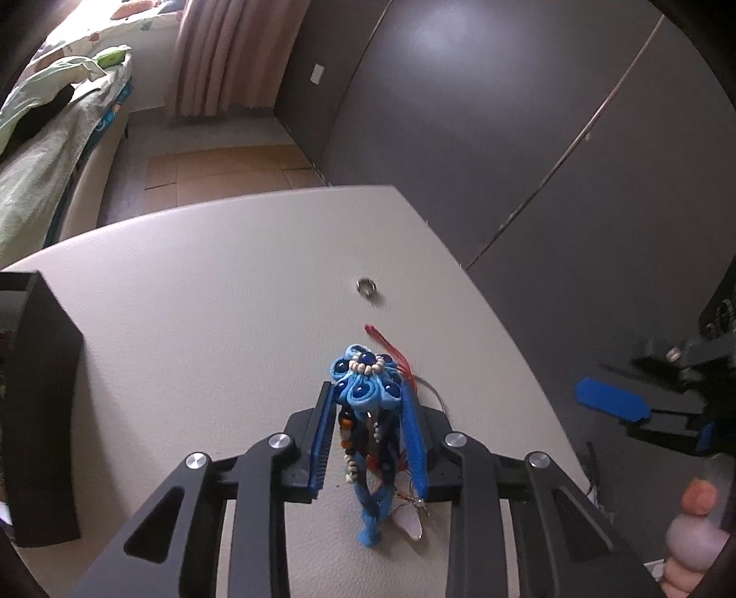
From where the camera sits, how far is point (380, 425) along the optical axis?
0.11 meters

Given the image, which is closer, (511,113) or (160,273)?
(160,273)

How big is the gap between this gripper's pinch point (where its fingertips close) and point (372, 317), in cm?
6.3

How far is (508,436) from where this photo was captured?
0.17 meters

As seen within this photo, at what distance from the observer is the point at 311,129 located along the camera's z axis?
1.01 meters

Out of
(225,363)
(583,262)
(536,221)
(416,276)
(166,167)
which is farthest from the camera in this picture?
(166,167)

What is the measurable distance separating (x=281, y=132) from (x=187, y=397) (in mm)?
1488

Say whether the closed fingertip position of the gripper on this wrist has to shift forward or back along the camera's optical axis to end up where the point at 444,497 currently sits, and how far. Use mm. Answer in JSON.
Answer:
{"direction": "back", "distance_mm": 68}

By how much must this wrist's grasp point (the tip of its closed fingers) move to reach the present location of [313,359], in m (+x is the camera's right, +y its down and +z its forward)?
(-0.030, -0.010, 0.023)

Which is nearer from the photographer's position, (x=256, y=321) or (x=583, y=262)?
(x=256, y=321)

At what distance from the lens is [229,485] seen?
61mm

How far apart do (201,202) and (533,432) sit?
3.313 ft

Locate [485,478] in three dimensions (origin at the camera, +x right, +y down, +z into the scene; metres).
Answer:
(0.030, 0.041, 0.059)

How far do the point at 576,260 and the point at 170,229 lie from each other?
0.60 metres

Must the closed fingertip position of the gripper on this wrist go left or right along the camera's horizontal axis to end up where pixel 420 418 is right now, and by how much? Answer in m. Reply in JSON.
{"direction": "right", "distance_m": 0.018}

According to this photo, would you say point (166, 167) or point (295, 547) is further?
point (166, 167)

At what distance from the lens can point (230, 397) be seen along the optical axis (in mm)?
126

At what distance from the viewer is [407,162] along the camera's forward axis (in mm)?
691

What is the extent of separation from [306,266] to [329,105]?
3.435ft

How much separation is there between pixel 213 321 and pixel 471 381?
17.0 cm

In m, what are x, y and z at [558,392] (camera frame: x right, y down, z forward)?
(0.425, 0.172, 0.511)

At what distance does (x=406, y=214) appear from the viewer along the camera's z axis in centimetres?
26.4

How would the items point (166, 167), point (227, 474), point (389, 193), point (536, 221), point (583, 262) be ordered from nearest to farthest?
point (227, 474), point (389, 193), point (583, 262), point (536, 221), point (166, 167)

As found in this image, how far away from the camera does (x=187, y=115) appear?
93.8 centimetres

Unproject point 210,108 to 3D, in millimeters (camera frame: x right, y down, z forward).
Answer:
(-778, -1025, 955)

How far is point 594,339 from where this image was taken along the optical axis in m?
0.42

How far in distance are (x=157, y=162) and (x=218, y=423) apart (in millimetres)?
1227
